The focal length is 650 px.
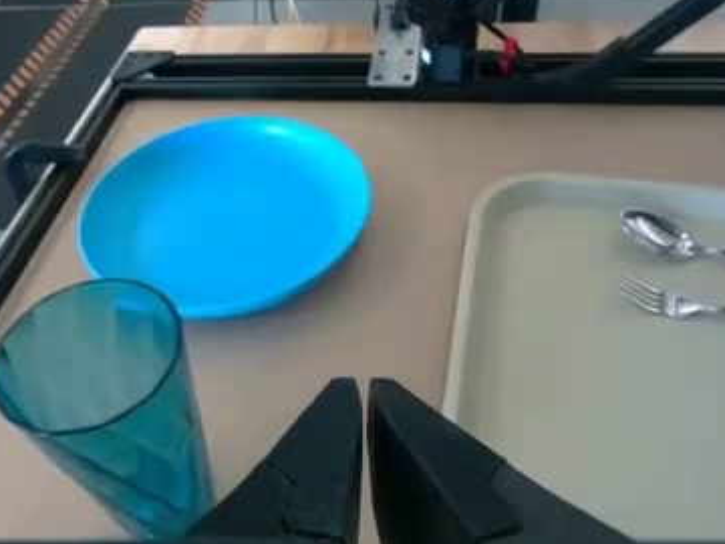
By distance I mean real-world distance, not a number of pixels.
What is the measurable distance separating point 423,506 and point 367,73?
75.0 cm

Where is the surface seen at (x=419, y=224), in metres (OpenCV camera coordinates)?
(0.050, -0.042, 0.602)

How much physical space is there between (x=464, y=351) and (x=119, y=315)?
0.846ft

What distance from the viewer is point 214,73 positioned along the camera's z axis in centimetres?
79.5

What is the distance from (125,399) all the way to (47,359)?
0.060 meters

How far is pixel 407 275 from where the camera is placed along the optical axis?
55.7 centimetres

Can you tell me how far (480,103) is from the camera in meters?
0.734

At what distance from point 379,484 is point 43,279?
1.836ft

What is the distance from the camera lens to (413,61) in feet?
2.441

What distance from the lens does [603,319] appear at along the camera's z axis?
20.33 inches

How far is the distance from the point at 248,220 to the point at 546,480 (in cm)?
34.2

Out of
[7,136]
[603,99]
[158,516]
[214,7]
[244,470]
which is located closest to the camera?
[158,516]

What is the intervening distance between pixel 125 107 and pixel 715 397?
0.666 meters

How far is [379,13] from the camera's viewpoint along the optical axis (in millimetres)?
821

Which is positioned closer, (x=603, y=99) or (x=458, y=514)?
(x=458, y=514)

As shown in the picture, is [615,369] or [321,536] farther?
[615,369]

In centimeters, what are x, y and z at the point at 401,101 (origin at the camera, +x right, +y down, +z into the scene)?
(4.2, -19.0, 74.3)

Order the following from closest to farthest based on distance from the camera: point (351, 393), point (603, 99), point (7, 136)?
point (351, 393) → point (603, 99) → point (7, 136)

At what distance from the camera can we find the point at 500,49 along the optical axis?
0.776m

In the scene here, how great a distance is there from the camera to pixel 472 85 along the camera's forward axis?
0.731 meters

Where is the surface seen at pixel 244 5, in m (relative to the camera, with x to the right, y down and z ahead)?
(-0.567, -1.272, 3.111)

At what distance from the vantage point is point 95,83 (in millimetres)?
2675

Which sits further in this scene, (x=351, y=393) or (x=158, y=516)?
(x=158, y=516)
